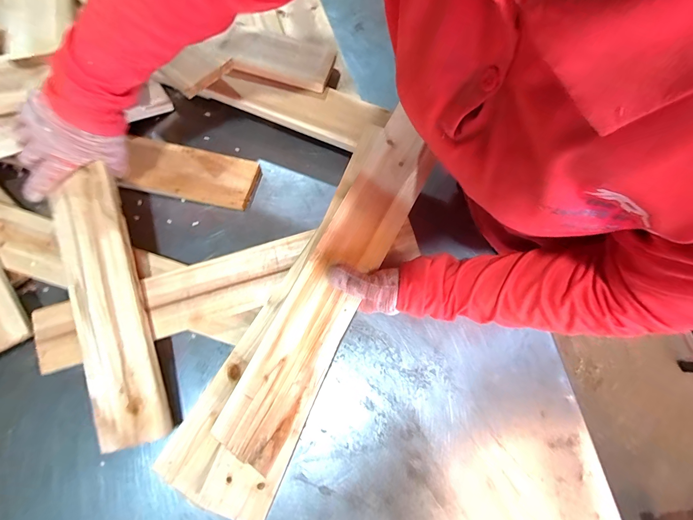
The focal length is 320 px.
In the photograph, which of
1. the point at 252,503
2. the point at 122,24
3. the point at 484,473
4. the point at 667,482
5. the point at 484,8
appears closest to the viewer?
the point at 484,8

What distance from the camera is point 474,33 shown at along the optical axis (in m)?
0.192

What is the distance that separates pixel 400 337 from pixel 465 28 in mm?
356

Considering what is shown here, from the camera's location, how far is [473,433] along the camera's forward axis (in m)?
0.417

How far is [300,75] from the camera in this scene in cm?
48.4

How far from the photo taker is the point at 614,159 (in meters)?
0.160

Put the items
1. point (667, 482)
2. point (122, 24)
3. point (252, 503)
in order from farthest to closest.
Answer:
point (667, 482) > point (252, 503) > point (122, 24)

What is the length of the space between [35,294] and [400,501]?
563 millimetres

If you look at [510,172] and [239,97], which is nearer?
[510,172]

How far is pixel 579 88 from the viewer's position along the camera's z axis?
14.6 centimetres

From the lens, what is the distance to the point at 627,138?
6.05 inches

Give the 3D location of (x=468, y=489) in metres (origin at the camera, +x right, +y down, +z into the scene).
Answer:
(0.150, 0.283, 0.399)

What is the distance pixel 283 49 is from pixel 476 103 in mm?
406

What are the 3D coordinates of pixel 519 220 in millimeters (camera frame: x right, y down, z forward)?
(121, -27, 226)

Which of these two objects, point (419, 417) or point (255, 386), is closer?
point (255, 386)

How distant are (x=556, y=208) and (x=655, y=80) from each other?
0.079 metres

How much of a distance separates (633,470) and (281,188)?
1.366 m

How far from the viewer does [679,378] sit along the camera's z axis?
1135 mm

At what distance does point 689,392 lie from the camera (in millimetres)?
1130

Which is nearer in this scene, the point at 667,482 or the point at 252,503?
the point at 252,503

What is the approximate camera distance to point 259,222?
49.2 centimetres

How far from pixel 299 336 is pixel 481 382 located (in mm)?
254

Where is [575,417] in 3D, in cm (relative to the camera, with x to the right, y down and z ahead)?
(30.1, 20.7, 42.5)
